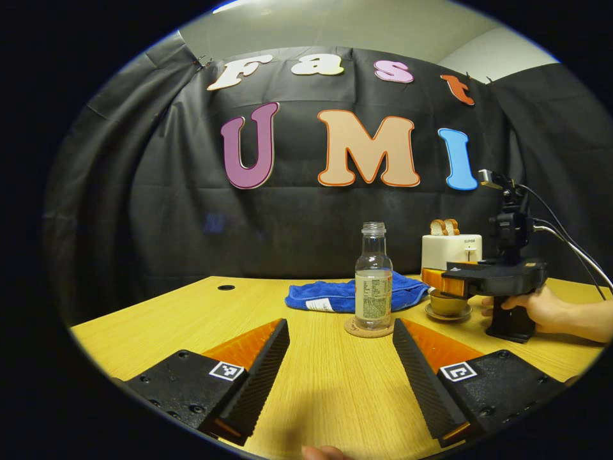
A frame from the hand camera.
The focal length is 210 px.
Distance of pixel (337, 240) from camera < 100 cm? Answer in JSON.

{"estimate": true}

